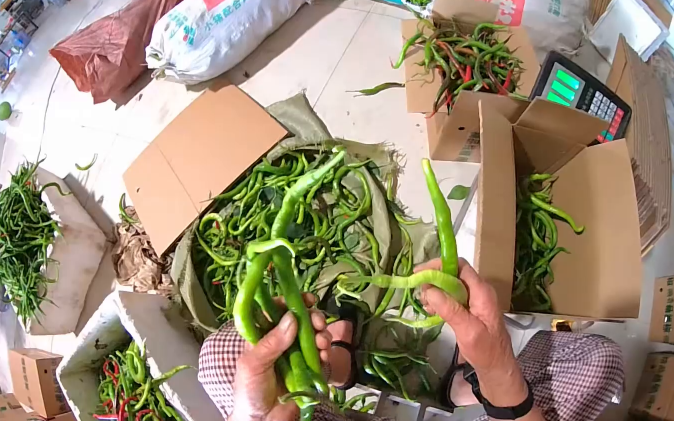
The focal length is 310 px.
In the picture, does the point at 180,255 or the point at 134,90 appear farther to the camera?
the point at 134,90

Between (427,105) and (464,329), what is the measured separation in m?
0.506

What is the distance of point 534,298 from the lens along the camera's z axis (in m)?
0.542

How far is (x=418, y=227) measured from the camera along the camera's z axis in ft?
2.454

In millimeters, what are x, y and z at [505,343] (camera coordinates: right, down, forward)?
(163, 124, 243)

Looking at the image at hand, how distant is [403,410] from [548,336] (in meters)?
0.405

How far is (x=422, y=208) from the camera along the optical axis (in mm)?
780

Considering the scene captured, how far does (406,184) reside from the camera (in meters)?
0.818

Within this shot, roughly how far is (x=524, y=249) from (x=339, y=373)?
1.637 ft

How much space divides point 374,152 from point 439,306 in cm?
60.7

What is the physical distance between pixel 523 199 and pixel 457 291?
46.7 centimetres

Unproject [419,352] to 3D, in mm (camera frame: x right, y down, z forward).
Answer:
(205, 347, 681)

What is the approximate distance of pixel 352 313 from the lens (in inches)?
27.67

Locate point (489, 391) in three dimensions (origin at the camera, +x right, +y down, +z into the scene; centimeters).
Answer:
(16.8, 19.4, 26.4)

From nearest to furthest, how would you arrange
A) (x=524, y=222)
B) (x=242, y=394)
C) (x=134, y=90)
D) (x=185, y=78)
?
(x=242, y=394) < (x=524, y=222) < (x=185, y=78) < (x=134, y=90)

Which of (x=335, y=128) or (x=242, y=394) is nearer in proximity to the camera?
(x=242, y=394)

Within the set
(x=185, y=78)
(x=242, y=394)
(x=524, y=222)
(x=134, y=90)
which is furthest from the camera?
(x=134, y=90)

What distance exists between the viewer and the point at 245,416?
22.4cm

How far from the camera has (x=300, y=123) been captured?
0.875m

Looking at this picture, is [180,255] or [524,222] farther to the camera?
[180,255]

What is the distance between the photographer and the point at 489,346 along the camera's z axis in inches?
9.40

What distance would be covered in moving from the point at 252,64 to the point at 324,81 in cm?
28.7

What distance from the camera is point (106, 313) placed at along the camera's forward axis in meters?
0.559
